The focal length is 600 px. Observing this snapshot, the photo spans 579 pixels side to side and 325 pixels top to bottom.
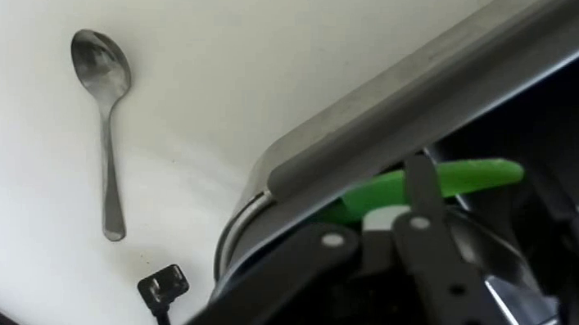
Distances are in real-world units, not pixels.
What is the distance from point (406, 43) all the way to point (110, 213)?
205 millimetres

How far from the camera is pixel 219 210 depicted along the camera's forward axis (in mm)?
372

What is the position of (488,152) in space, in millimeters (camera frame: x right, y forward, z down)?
(80, 233, -4)

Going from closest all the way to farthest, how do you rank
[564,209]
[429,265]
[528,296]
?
[429,265]
[564,209]
[528,296]

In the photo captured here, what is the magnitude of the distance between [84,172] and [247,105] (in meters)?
0.107

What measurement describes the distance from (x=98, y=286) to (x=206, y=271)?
7.0cm

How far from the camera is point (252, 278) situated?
111 mm

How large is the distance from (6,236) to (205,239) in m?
0.122

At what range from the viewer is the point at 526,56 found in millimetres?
172

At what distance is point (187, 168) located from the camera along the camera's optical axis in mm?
365

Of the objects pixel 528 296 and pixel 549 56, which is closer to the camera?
pixel 549 56

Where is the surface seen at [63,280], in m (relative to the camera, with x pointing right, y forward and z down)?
(-0.140, 0.405, 0.073)

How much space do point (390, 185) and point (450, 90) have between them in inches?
1.50

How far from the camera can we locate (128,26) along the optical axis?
33.6cm

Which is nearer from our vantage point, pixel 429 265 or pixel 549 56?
pixel 429 265

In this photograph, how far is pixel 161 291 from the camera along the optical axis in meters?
0.365

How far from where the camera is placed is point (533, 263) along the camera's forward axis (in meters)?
0.151

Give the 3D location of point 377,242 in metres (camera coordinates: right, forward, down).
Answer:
(0.019, 0.129, 0.017)

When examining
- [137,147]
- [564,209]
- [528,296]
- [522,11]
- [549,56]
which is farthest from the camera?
[137,147]

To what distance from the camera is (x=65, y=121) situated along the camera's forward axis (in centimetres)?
36.2

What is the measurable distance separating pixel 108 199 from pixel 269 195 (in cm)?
18.9

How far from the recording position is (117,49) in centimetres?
33.2

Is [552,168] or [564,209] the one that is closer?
[564,209]
